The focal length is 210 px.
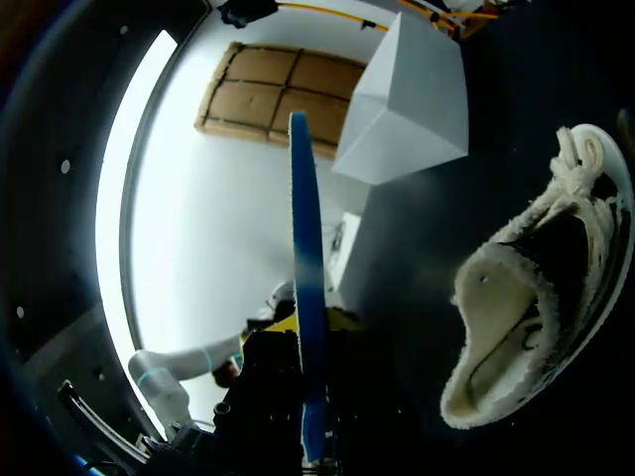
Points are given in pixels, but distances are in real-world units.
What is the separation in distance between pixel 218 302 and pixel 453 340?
69.95 inches

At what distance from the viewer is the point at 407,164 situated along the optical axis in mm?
358

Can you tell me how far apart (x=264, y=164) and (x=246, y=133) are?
0.861ft

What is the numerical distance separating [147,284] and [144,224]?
607 mm

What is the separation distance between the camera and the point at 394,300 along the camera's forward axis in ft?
1.14

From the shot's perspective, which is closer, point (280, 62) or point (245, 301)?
point (280, 62)

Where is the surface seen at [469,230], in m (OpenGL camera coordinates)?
(0.190, 0.005, -0.211)

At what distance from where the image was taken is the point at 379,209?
52.9 centimetres

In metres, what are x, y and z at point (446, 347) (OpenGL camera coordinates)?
(0.155, -0.135, -0.188)

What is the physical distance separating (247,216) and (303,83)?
103.1 centimetres

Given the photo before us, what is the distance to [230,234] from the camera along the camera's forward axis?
1487mm

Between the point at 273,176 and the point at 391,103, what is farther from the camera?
the point at 273,176

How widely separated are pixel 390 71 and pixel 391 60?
0.125 ft

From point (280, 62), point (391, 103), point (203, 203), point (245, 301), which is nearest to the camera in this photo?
point (391, 103)

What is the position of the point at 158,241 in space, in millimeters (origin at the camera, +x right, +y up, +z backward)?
(-1408, -62, -1478)

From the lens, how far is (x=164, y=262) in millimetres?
1513

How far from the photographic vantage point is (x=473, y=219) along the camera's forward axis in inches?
8.15

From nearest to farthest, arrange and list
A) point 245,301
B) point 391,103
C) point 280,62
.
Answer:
point 391,103 → point 280,62 → point 245,301

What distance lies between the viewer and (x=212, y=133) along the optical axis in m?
1.31

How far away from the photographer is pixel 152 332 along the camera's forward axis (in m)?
1.67

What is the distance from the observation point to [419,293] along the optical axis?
0.932 ft

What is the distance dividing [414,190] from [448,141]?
154 mm

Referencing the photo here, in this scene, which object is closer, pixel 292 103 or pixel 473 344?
pixel 473 344
